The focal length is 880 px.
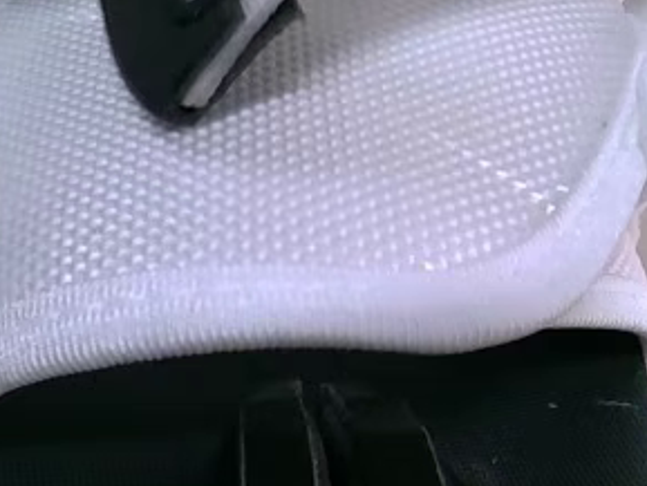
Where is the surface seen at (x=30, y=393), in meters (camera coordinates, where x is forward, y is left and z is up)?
(0.084, 0.029, -0.015)

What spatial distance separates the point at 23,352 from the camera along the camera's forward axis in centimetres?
8.1

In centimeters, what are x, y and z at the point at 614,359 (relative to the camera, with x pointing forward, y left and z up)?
(10.7, -3.5, -1.4)

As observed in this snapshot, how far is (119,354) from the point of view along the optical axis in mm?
78

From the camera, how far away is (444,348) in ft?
0.28

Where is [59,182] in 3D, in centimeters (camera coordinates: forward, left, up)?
(9.1, 2.8, 0.6)

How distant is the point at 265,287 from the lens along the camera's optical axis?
0.08 meters

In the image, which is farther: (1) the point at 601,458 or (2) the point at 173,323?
(1) the point at 601,458

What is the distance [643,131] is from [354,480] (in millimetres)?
57

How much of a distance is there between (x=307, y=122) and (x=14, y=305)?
35 millimetres

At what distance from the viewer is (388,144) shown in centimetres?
9.2

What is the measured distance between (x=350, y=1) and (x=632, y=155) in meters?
0.04

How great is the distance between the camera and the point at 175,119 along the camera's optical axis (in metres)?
0.09

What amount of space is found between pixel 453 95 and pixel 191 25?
0.095 feet

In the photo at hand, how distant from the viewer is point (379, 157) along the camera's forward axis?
0.299 ft

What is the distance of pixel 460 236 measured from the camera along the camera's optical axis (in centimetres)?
8.7

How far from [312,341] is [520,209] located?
0.088ft

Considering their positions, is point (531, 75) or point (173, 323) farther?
point (531, 75)

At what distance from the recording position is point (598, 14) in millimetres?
112

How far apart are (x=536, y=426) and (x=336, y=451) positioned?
0.104ft
